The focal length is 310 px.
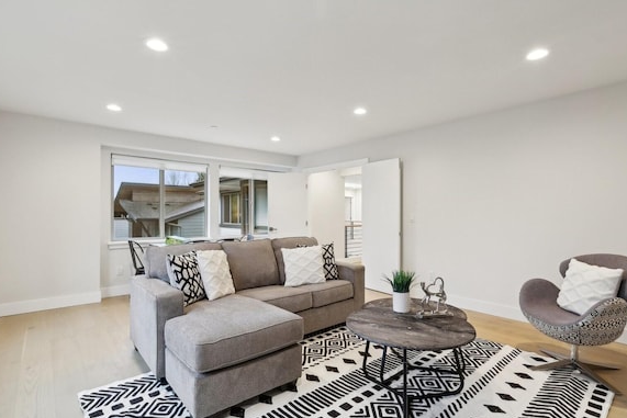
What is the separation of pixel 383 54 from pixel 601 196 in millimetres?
2557

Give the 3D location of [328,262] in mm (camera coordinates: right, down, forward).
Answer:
(173, 599, 3432)

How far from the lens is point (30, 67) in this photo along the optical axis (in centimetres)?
265

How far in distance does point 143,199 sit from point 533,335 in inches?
219

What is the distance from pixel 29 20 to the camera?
6.65 feet

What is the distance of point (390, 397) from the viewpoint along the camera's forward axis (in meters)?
1.97

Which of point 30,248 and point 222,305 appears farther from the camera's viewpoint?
point 30,248

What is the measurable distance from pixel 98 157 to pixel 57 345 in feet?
8.29

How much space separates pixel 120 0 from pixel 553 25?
105 inches

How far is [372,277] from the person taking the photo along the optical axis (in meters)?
4.88

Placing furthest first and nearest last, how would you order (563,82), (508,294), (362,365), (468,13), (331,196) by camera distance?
(331,196) → (508,294) → (563,82) → (362,365) → (468,13)

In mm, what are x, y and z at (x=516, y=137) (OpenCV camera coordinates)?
(2319, -810, 3544)

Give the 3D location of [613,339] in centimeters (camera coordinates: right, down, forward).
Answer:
(208, 91, 210)

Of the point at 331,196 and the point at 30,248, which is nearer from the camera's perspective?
the point at 30,248

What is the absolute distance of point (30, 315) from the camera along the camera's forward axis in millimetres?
3716

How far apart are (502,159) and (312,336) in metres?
2.96

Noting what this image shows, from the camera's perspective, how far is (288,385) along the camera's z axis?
6.96 feet

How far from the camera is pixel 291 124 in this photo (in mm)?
4279

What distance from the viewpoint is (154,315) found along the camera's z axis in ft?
6.99

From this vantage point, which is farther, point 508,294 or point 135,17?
point 508,294

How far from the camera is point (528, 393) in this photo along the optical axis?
202cm

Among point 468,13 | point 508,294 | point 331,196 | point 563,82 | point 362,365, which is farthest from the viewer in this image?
point 331,196

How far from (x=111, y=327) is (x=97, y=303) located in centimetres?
119
